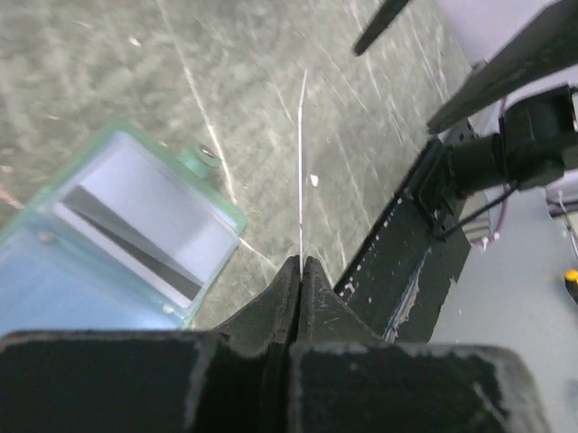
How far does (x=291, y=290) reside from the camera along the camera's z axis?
4.16 inches

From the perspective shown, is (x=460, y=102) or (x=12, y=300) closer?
(x=460, y=102)

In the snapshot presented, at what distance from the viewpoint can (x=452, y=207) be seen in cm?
43.2

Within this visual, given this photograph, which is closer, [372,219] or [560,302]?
[372,219]

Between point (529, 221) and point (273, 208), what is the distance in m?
0.514

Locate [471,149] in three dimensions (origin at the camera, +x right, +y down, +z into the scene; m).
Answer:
(0.207, -0.076, 0.425)

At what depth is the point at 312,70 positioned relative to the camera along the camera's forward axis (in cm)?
35.5

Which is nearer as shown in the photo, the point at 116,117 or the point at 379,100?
the point at 116,117

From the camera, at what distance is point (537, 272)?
1.913 feet

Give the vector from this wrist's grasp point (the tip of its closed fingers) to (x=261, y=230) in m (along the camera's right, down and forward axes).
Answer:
(-0.026, -0.008, 0.134)

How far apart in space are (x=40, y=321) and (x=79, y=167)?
8.1 cm

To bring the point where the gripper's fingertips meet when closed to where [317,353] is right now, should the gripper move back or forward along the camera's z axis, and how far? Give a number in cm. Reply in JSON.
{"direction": "back", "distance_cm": 11.6}

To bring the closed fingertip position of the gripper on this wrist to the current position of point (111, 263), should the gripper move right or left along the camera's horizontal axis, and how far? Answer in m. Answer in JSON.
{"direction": "left", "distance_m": 0.098}

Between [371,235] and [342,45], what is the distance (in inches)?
7.69

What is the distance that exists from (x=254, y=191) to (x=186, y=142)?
0.057 m

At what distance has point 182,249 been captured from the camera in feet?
0.761

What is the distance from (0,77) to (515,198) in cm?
63.0

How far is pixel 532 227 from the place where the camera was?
609 mm

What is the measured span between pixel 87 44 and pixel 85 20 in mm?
16

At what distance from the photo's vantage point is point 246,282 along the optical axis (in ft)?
0.874

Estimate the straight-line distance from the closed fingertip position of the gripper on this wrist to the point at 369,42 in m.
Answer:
0.091

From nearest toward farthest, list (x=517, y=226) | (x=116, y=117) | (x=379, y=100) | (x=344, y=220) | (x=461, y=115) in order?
(x=461, y=115) → (x=116, y=117) → (x=344, y=220) → (x=379, y=100) → (x=517, y=226)

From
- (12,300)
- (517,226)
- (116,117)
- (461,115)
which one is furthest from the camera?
(517,226)

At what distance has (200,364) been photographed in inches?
1.33

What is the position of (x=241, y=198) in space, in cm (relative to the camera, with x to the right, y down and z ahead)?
(-3.3, -1.2, 27.9)

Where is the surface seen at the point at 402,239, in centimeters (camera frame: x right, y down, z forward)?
(11.4, 2.3, 38.3)

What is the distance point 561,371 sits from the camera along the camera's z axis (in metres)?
0.564
